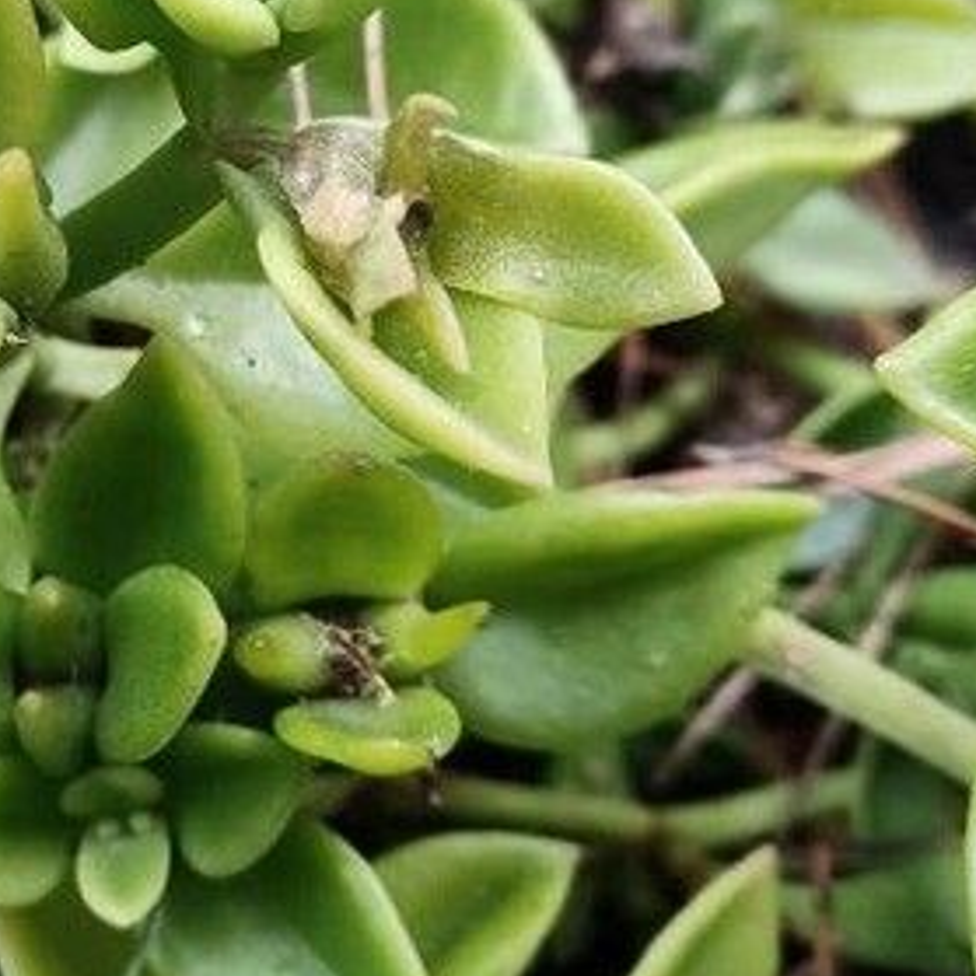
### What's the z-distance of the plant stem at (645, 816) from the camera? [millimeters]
197 millimetres

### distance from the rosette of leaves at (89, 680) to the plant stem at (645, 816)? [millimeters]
36 millimetres

